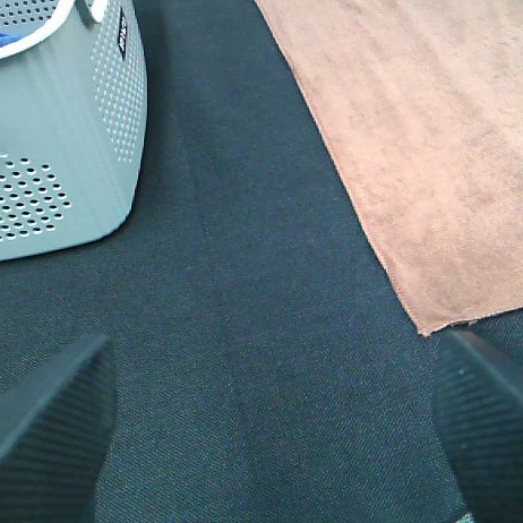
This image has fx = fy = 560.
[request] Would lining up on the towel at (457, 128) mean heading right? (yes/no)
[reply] yes
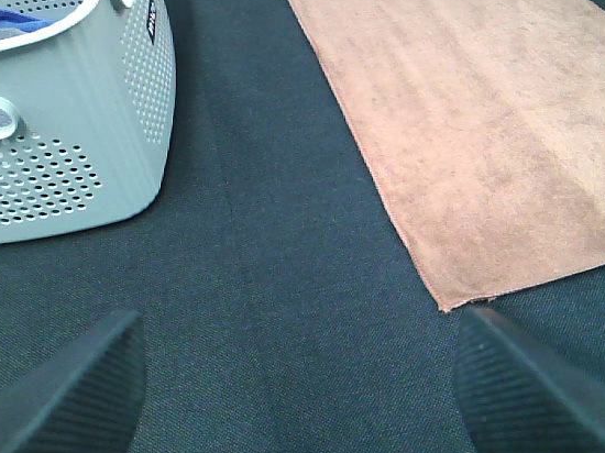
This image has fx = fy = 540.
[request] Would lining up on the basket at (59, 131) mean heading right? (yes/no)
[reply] no
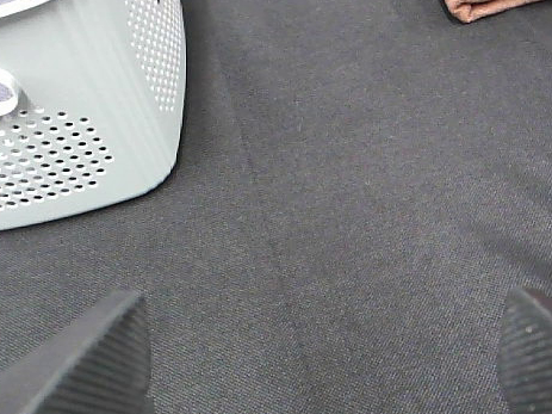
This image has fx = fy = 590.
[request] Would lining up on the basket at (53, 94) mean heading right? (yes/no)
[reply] no
